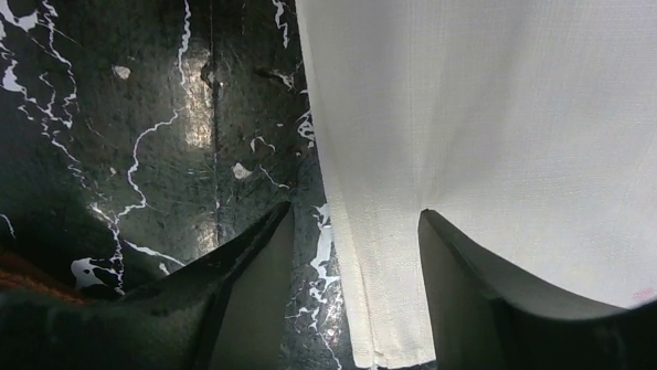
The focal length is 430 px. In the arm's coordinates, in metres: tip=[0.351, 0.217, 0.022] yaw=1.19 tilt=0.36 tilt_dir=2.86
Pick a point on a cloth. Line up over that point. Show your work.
Cloth: pixel (504, 48)
Where the gripper would land: (353, 206)
Gap right in the picture ≈ 0.045 m
Gap up in the picture ≈ 0.058 m
Picture right, in the arm's axes = (cos(yaw), sin(yaw)) = (cos(1.19), sin(1.19)) = (0.372, 0.928)
Picture up, in the arm's axes = (-sin(yaw), cos(yaw)) = (-0.928, 0.372)
Move = gap right × picture right + gap up × picture up = 0.045 × (0.372, 0.928) + 0.058 × (-0.928, 0.372) = (-0.037, 0.063) m
New position = tip + move = (0.351, 0.217) + (-0.037, 0.063) = (0.314, 0.280) m
Distance to move = √((-0.037)² + 0.063²) = 0.073 m
Lined up to begin with (within 0.02 m)? 0.073 ≥ 0.02, so no
